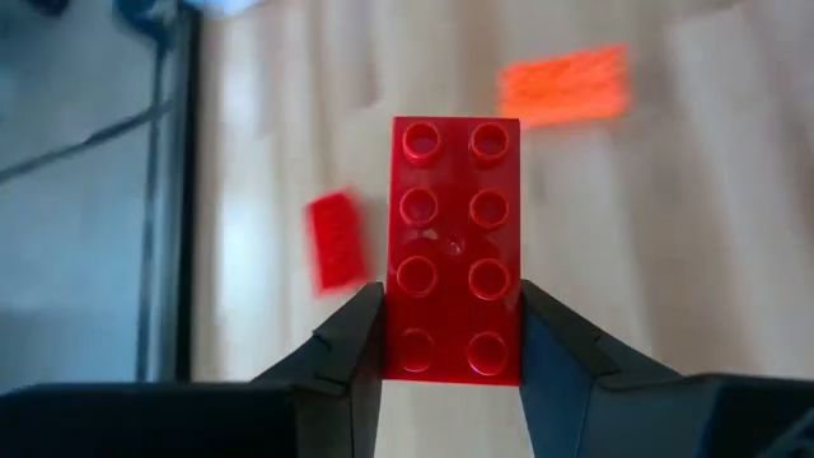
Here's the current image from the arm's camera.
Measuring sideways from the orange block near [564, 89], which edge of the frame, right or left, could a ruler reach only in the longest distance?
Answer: Left
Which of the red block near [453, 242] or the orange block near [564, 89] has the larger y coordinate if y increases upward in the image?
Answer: The orange block
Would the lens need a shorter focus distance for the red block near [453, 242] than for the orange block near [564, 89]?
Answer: Yes
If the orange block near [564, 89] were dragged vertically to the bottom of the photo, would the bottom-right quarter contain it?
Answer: Yes
